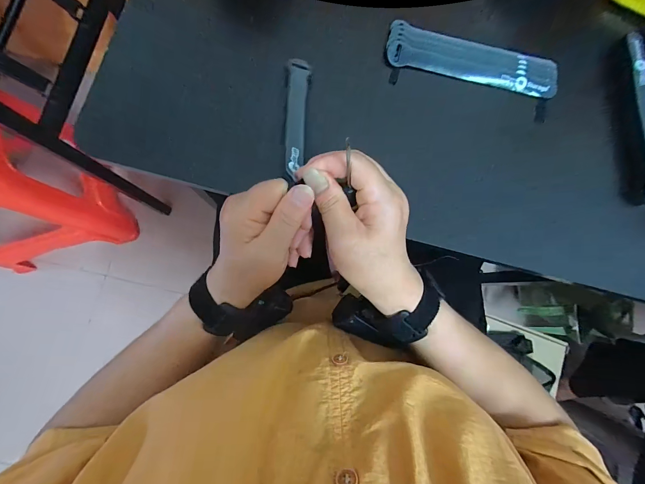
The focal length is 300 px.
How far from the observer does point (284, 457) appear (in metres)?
0.185

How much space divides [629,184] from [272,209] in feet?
1.374

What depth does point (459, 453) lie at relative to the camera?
0.185m

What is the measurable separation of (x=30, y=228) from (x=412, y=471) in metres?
1.280

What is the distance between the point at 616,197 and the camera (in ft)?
1.228

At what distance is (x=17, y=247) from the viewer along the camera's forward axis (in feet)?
2.828

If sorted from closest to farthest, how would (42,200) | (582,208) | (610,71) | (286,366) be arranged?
(286,366) → (610,71) → (582,208) → (42,200)

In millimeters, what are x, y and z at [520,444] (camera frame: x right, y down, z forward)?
(160, 164, 245)

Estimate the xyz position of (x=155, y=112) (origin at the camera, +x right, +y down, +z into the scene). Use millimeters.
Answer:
(-262, -203, 474)

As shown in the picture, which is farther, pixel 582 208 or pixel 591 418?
pixel 591 418

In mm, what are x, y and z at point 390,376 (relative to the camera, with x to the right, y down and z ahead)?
(52, 103, 232)

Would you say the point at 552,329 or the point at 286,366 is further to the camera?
the point at 552,329

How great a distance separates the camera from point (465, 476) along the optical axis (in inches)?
6.87

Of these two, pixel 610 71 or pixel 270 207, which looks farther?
pixel 610 71

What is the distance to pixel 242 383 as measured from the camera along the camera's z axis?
0.688ft

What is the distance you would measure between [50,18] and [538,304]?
1.835 meters

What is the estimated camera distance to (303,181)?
0.767ft

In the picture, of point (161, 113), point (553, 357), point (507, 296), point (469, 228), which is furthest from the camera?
point (507, 296)

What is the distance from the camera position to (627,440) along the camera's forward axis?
2.654ft

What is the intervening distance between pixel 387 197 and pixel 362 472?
0.584ft

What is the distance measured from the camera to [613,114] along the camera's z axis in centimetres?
36.7

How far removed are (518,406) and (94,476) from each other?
1.070 ft

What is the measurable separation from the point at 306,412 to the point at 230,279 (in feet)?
0.389
